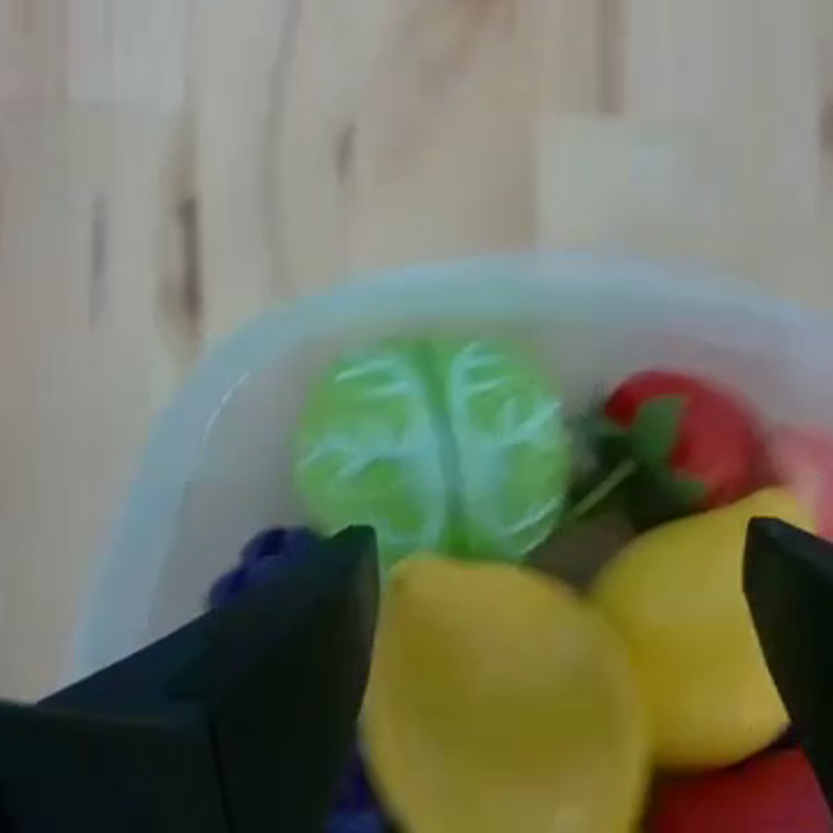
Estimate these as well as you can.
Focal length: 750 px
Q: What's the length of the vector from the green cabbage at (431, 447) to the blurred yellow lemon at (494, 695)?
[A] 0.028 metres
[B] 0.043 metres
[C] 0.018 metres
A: [B]
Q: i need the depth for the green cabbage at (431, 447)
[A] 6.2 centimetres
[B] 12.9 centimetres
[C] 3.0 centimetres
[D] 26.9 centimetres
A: [B]
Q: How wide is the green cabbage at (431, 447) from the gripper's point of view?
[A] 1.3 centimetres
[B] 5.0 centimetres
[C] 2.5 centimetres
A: [B]
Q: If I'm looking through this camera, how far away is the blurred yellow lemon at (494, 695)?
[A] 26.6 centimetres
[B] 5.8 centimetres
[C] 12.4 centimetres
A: [C]
